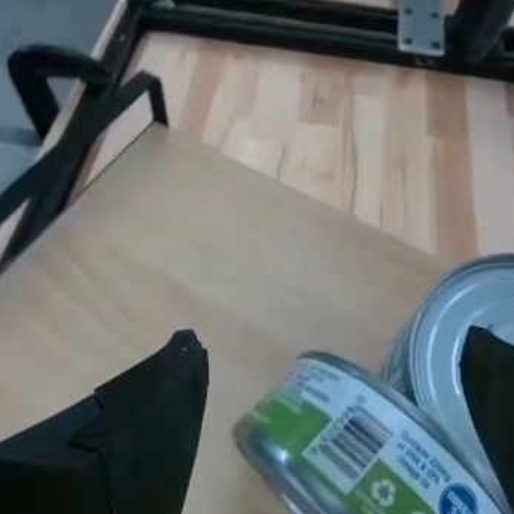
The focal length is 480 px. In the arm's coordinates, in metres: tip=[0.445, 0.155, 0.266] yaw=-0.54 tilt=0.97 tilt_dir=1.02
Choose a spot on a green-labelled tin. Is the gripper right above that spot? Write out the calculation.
Green-labelled tin: at (367, 453)
Spot straight below the gripper: (328, 385)
Offset right in the image ≈ 0.008 m
Offset up in the image ≈ -0.019 m
Image right, in the arm's axes = (cos(yaw), sin(yaw)) = (cos(-0.54), sin(-0.54)) = (0.858, -0.514)
Image up, in the arm's axes = (-sin(yaw), cos(yaw)) = (0.514, 0.858)
Move = offset right × image right + offset up × image up = 0.008 × (0.858, -0.514) + (-0.019) × (0.514, 0.858) = (-0.003, -0.020) m
Target = tip + move = (0.445, 0.155) + (-0.003, -0.020) = (0.442, 0.135) m
Distance to move = √((-0.003)² + (-0.020)²) = 0.02022 m
Lined up (within 0.02 m)? 0.02022 ≥ 0.02, so no
